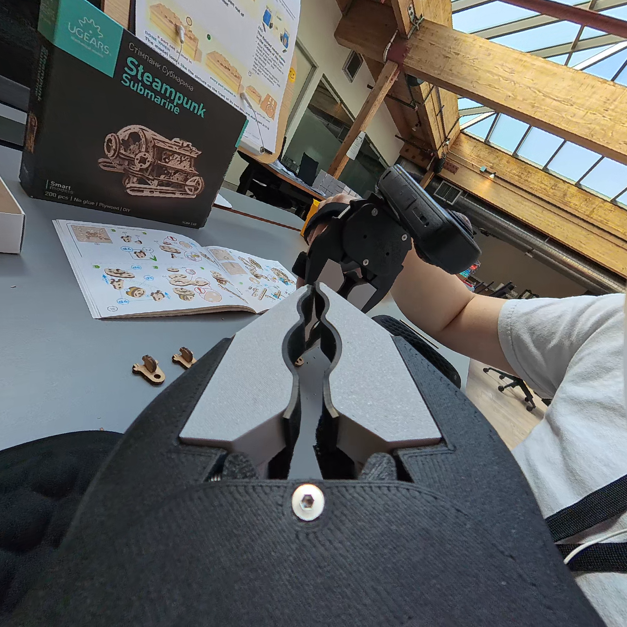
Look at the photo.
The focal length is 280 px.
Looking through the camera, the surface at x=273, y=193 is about 3.045 m away.
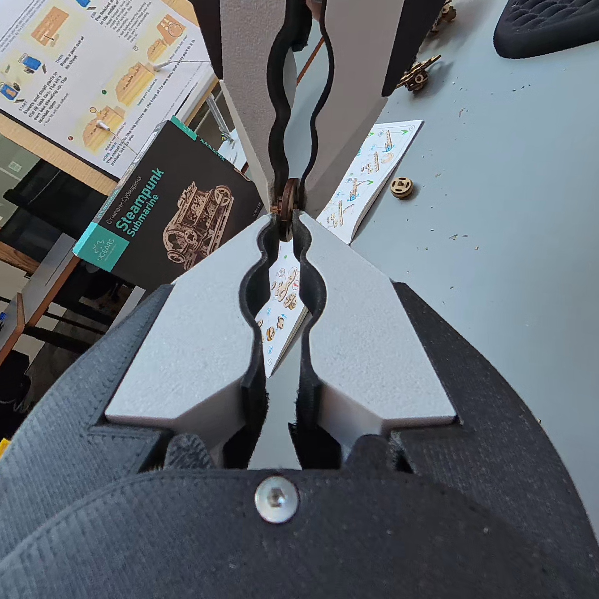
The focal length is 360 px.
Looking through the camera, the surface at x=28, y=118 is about 0.462 m away.
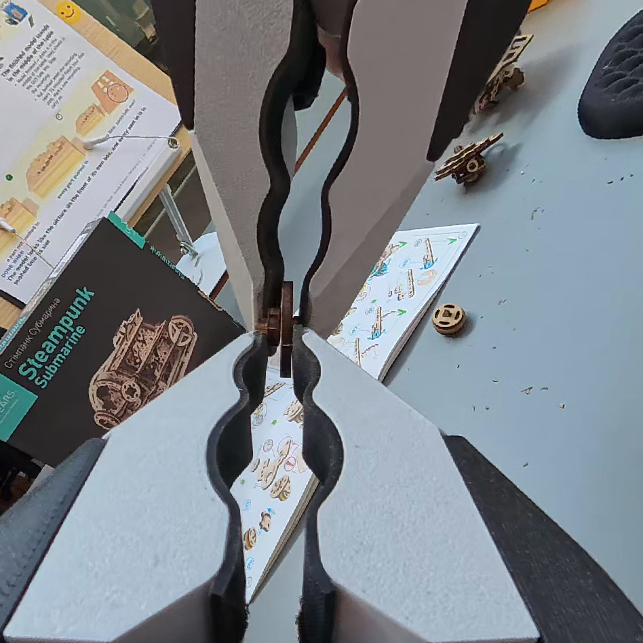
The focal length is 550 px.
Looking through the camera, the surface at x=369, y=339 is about 0.394 m away.
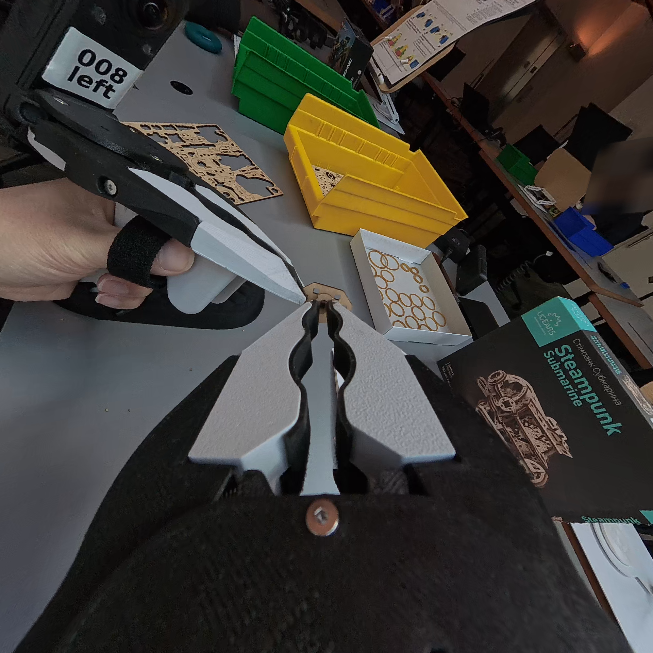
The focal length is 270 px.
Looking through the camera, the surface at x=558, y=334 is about 0.279 m away.
